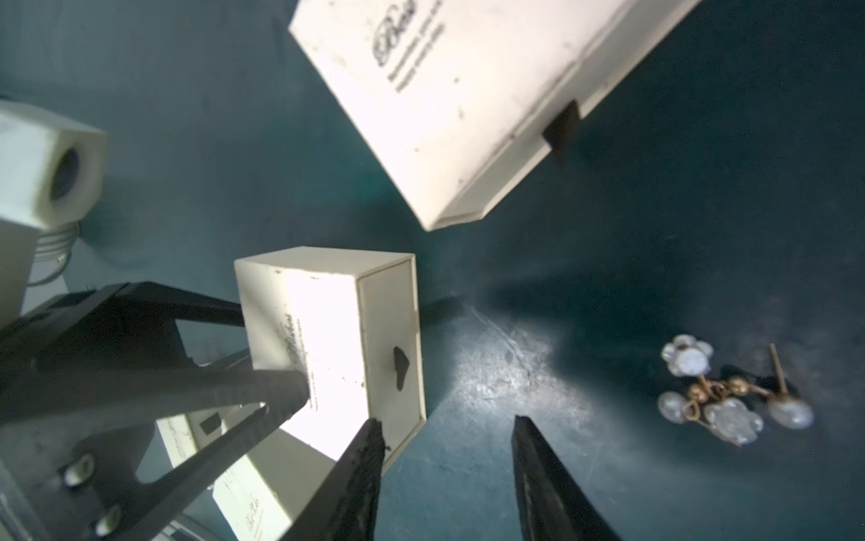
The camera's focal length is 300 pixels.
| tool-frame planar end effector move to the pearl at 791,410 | right: 91 mm; up: 22 mm |
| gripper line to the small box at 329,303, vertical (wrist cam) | up: 27 mm |
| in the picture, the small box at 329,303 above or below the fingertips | above |
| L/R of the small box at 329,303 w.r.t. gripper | left |
